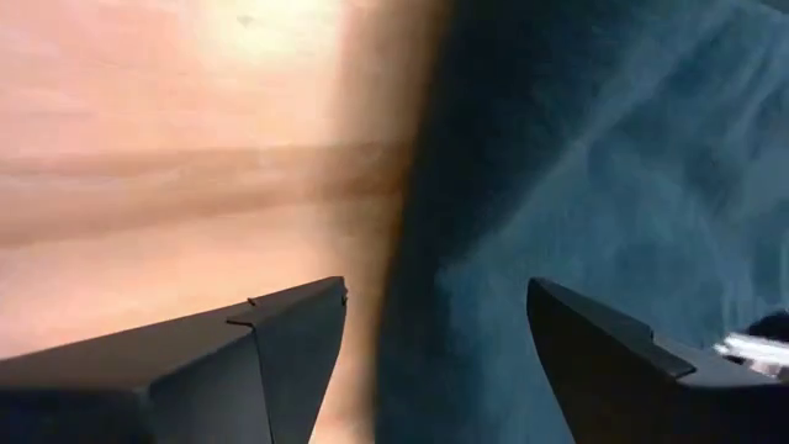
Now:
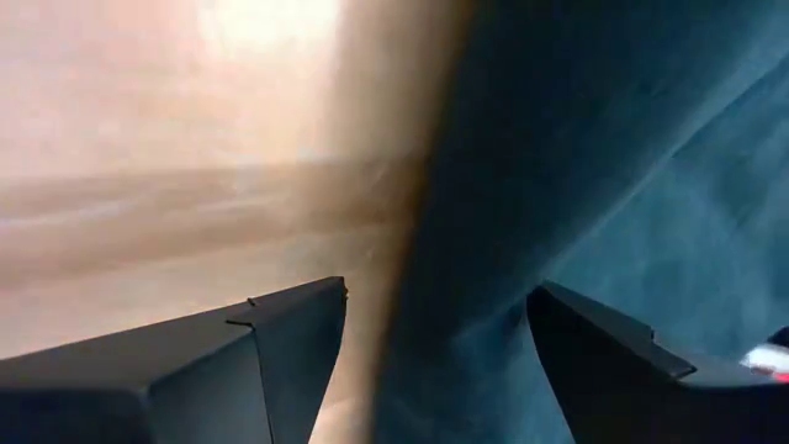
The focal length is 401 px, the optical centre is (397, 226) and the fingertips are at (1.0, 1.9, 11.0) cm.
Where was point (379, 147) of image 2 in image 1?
[376, 134]
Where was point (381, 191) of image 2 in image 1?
[379, 170]
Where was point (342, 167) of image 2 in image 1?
[344, 150]
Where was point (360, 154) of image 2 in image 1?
[360, 140]
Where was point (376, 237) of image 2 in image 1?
[375, 206]
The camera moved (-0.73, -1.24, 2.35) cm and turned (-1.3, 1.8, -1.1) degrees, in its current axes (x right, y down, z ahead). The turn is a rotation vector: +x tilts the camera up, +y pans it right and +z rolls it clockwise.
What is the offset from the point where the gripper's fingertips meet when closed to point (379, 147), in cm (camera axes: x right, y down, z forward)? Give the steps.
Match in image 1: (376, 134)
Lens distortion: small
Without the rotation = (376, 134) rotated by (1.3, -1.8, 1.1) degrees = (365, 124)
Disparity in y = 124 - 147 = -23 px
Pixels from centre = 124 - 226 = -102 px
Depth = (focal length * move down - pixels from centre * move ahead) / disparity = (401 * (-1.24) - (-102) * 2.35) / (-23) = (-497.24 - (-239.7)) / (-23) = -257.54 / (-23) = 11.2 cm
Right of the camera = (x - centre x) * depth / focal length = (379 - 397) * 11.2 / 401 = -0.5 cm
Down from the camera = (y - centre y) * depth / focal length = (147 - 226) * 11.2 / 401 = -2.2 cm
From the fingertips = (right, down, depth) - fingertips = (-0.5, -2.2, 11.2) - (1.0, 1.9, 11.0) = (-1.5, -4.1, 0.2) cm
Between the fingers? no
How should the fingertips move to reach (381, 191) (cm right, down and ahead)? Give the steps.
Match in image 1: (379, 170)
Lens distortion: small
Without the rotation = (379, 170) rotated by (1.3, -1.8, 1.1) degrees = (367, 160)
Disparity in y = 160 - 191 = -31 px
Pixels from centre = 160 - 226 = -66 px
Depth = (focal length * move down - pixels from centre * move ahead) / disparity = (401 * (-1.24) - (-66) * 2.35) / (-31) = (-497.24 - (-155.1)) / (-31) = -342.14 / (-31) = 11.0 cm
Right of the camera = (x - centre x) * depth / focal length = (381 - 397) * 11.0 / 401 = -0.4 cm
Down from the camera = (y - centre y) * depth / focal length = (191 - 226) * 11.0 / 401 = -1.0 cm
From the fingertips = (right, down, depth) - fingertips = (-0.4, -1.0, 11.0) - (1.0, 1.9, 11.0) = (-1.4, -2.9, 0.0) cm
Between the fingers? no
